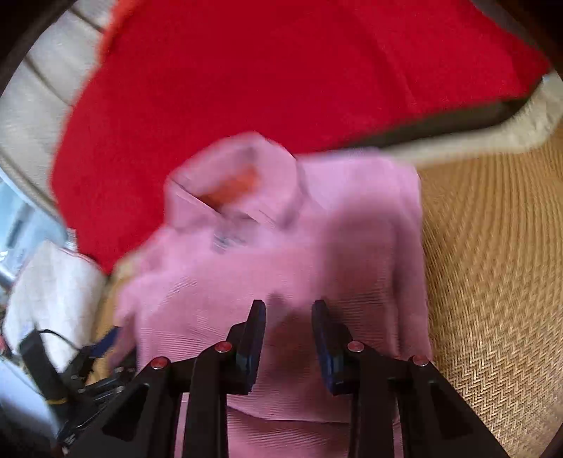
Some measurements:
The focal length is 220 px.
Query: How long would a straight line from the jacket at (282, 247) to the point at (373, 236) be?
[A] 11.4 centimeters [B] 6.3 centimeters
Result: [B]
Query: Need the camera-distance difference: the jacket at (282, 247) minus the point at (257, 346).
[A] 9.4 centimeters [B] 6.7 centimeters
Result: [B]
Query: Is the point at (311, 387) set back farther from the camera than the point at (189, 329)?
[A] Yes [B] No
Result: [B]
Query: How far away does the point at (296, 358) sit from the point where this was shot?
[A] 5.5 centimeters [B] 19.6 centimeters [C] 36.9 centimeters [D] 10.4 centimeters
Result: [D]
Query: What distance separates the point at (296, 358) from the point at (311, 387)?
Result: 1.8 centimeters
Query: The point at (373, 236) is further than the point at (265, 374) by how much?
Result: 2.2 centimeters
